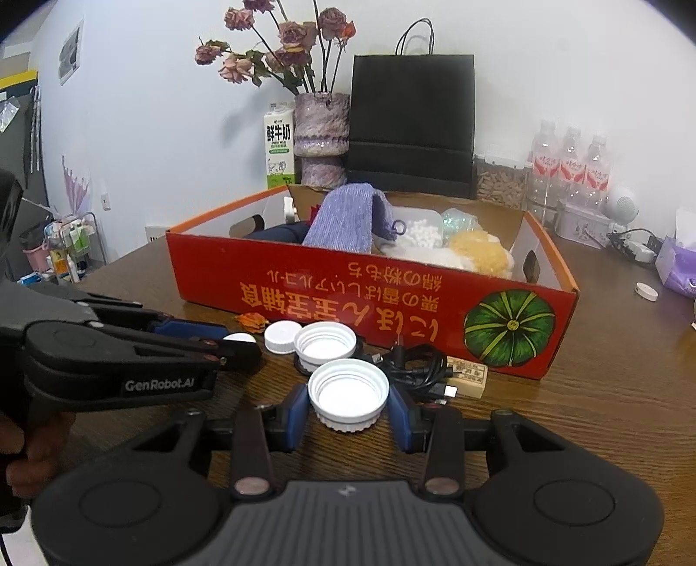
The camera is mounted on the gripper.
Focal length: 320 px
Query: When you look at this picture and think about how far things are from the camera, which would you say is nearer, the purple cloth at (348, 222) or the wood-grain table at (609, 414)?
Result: Between the wood-grain table at (609, 414) and the purple cloth at (348, 222), the nearer to the camera turns out to be the wood-grain table.
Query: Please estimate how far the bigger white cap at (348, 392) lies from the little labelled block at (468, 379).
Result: The bigger white cap at (348, 392) and the little labelled block at (468, 379) are 8.0 cm apart.
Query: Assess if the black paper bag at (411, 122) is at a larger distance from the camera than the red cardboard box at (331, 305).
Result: yes
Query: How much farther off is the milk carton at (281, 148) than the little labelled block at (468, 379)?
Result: The camera's distance to the milk carton at (281, 148) is greater than its distance to the little labelled block at (468, 379) by 49.1 cm.
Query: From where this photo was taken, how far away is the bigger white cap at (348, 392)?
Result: The distance from the camera to the bigger white cap at (348, 392) is 15.0 cm.
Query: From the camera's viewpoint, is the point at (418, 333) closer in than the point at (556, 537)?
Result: no
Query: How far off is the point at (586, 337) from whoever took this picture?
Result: From the lens, the point at (586, 337) is about 23.6 cm away.
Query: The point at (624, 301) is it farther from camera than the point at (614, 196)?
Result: no
